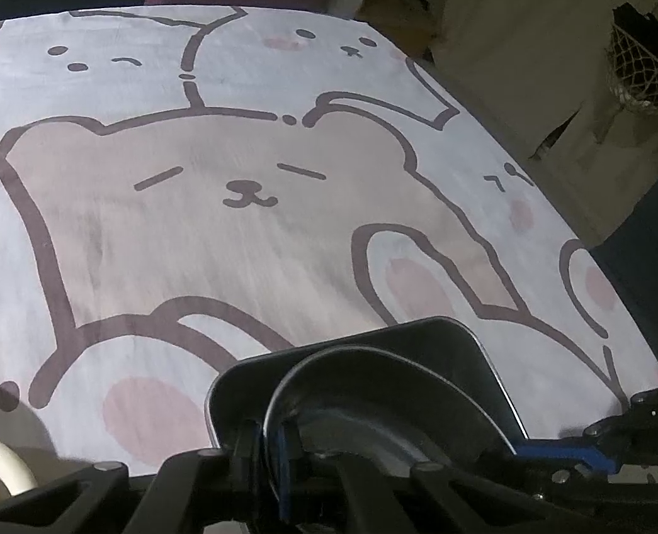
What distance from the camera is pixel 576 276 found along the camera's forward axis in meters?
0.380

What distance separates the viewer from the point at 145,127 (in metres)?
0.309

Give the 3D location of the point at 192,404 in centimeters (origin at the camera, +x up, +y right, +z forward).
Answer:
(-6.2, -6.1, 20.0)

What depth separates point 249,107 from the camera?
1.195 feet

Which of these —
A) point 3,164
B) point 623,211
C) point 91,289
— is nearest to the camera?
point 91,289

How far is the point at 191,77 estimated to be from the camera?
369mm

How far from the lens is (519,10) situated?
2157 millimetres

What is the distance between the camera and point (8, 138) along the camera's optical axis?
10.35 inches

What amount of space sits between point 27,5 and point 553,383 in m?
1.164

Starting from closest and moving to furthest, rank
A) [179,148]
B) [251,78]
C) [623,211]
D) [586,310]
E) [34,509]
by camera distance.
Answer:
1. [34,509]
2. [179,148]
3. [586,310]
4. [251,78]
5. [623,211]

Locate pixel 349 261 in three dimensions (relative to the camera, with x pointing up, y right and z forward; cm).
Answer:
(0.3, 1.2, 28.9)

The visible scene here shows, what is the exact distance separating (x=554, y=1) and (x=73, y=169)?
2.549 m

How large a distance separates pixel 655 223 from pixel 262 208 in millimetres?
1053

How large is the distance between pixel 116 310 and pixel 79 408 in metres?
0.055

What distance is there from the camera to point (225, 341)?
226mm

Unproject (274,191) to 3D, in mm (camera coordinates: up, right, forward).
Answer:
(50, -35, 307)

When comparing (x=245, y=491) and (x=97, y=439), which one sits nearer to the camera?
(x=245, y=491)

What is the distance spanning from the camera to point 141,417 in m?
0.188

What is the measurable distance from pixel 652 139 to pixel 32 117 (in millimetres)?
2315

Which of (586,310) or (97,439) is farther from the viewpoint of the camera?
(586,310)

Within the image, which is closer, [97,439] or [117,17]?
[97,439]

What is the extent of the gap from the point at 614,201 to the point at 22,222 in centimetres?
240.7

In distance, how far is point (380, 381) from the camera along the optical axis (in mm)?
195
